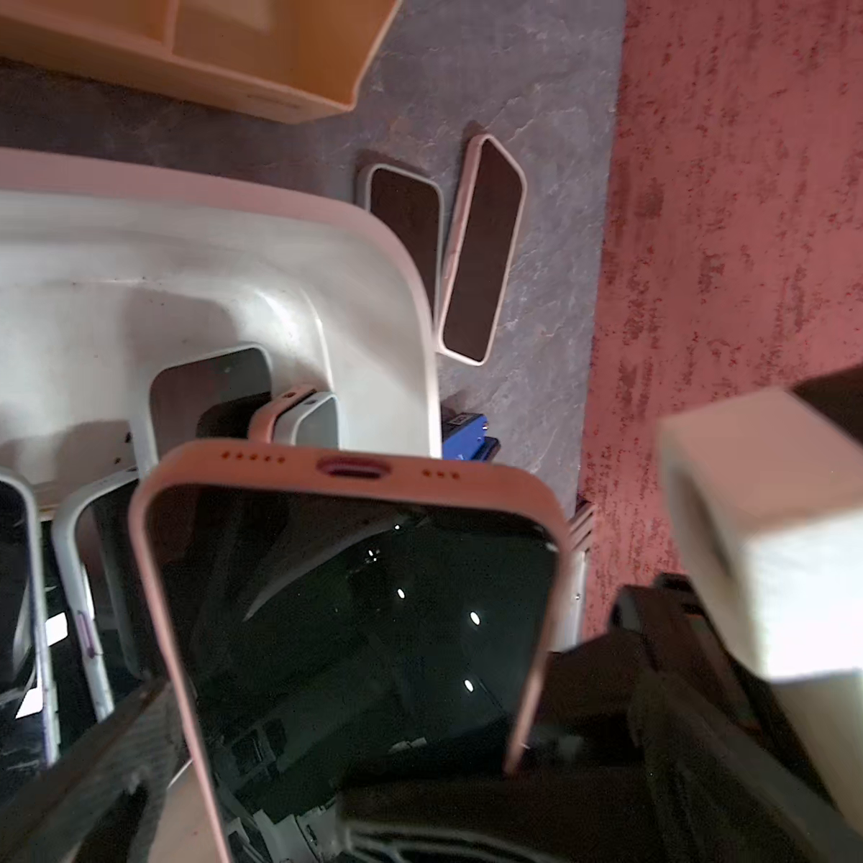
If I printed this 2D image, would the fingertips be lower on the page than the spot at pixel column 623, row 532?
yes
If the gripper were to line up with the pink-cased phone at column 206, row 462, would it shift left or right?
left
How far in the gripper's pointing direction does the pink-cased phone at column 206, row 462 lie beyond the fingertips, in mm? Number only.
8
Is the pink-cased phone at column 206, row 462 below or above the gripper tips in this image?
above
